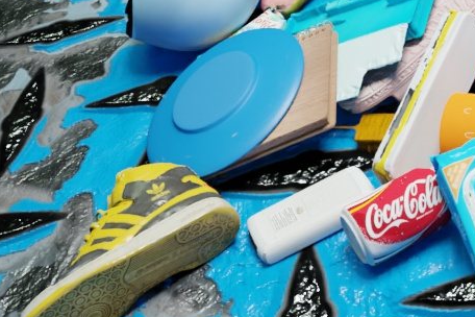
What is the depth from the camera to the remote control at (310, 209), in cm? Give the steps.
Edge pixels: (253, 244), (372, 184)
Real size parallel to the image plane ≈ 13.9 cm
Size in the image = √((372 − 253)² + (244 − 184)²) = 133 px
Focal length ≈ 960 px
Depth = focal length × real size ÷ size in the image = 960 × 13.9 ÷ 133 = 100.3 cm
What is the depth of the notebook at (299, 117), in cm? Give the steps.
Edge pixels: (328, 22), (241, 168)
Real size parallel to the image plane ≈ 19.8 cm
Size in the image = √((328 − 241)² + (168 − 22)²) = 170 px
Depth = focal length × real size ÷ size in the image = 960 × 19.8 ÷ 170 = 111.8 cm
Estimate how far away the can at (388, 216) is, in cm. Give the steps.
Edge pixels: (349, 241), (439, 188)
Real size parallel to the image plane ≈ 10.3 cm
Size in the image = √((439 − 349)² + (241 − 188)²) = 104 px
Depth = focal length × real size ÷ size in the image = 960 × 10.3 ÷ 104 = 95.1 cm
